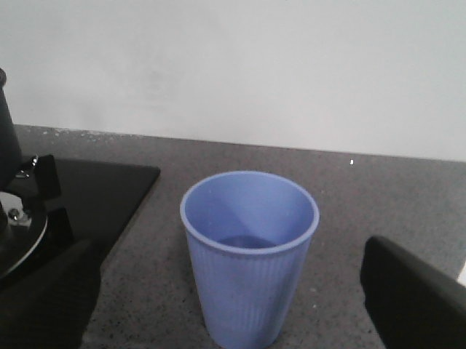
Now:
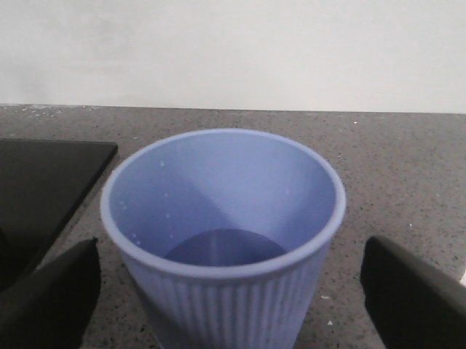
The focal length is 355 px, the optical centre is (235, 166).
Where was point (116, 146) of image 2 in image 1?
[159, 170]
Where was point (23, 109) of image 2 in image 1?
[82, 134]
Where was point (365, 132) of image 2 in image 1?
[358, 170]
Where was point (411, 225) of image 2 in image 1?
hidden
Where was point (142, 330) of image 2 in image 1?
[183, 301]
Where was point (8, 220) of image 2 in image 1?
[83, 221]
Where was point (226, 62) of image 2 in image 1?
[248, 107]
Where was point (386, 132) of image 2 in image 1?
[376, 171]
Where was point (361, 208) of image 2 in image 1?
[346, 229]
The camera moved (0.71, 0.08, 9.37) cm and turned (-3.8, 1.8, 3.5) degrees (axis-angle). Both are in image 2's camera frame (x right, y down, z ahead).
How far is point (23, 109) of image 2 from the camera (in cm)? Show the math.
Match in image 1: (82, 134)
Lens distortion: small
Corrected for the turn = (82, 134) rotated by (3.8, -1.8, -3.5) degrees = (65, 119)
Parallax in x = 65 − 23 = 42 px
Pixels from centre = 65 − 235 = -170 px
Depth = (focal length × move right − pixels from centre × move ahead) / parallax = (355 × 0.71 − (-170) × 9.37) / 42 = (252.05 − (-1592.9)) / 42 = 1844.95 / 42 = 43.9 cm
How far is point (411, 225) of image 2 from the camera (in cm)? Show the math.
Match in image 1: hidden, so can't triangulate
Depth ≈ 27.4 cm
